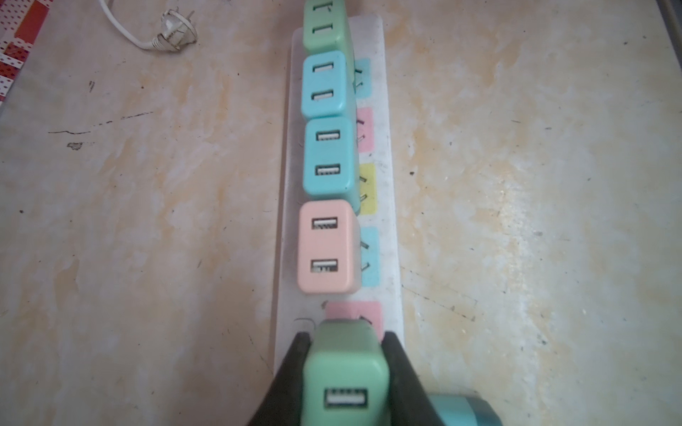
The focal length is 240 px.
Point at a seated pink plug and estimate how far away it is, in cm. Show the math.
Location: (329, 247)
Edges: (329, 200), (329, 293)
Size in pixels = 293 - 200 = 93 px
True size: about 3.9 cm
Depth = focal length * true size / size in pixels = 240 * 3.9 / 93 = 10.1 cm
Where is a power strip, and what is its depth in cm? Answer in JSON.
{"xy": [383, 110], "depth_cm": 17.5}
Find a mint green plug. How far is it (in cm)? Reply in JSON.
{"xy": [345, 368], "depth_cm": 7.0}
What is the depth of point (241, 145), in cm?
22.5
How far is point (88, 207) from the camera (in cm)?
24.1
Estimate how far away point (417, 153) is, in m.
0.191
